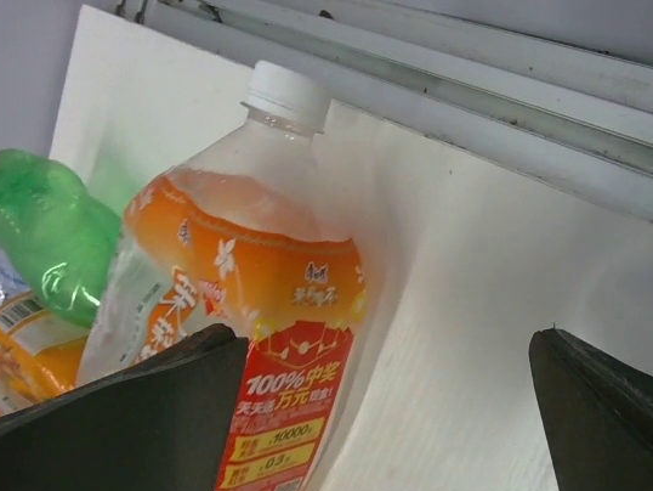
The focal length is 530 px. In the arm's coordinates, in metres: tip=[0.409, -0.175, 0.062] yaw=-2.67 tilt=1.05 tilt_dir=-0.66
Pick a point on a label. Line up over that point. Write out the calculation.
Label: at (30, 342)
Where the gripper would land: (475, 325)
Gap right in the image ≈ -0.238 m
Gap up in the image ≈ -0.017 m
Image right, in the arm's axes = (cos(yaw), sin(yaw)) = (cos(-2.67), sin(-2.67)) = (-0.891, -0.454)
Image up, in the arm's axes = (-sin(yaw), cos(yaw)) = (0.454, -0.891)
Move = gap right × image right + gap up × image up = -0.238 × (-0.891, -0.454) + (-0.017) × (0.454, -0.891) = (0.204, 0.123) m
New position = tip + move = (0.409, -0.175) + (0.204, 0.123) = (0.613, -0.052) m
Length of the move = √(0.204² + 0.123²) = 0.238 m
Lined up already (within 0.02 m)? 0.238 ≥ 0.02, so no
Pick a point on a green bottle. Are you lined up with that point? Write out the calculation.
Green bottle: at (38, 216)
Where the gripper would land: (475, 325)
Gap right in the image ≈ -0.239 m
Gap up in the image ≈ 0.051 m
Image right, in the arm's axes = (cos(yaw), sin(yaw)) = (cos(-2.67), sin(-2.67)) = (-0.891, -0.454)
Image up, in the arm's axes = (-sin(yaw), cos(yaw)) = (0.454, -0.891)
Move = gap right × image right + gap up × image up = -0.239 × (-0.891, -0.454) + 0.051 × (0.454, -0.891) = (0.236, 0.063) m
New position = tip + move = (0.409, -0.175) + (0.236, 0.063) = (0.645, -0.112) m
Length of the move = √(0.236² + 0.063²) = 0.244 m
Lined up (within 0.02 m)? 0.244 ≥ 0.02, so no
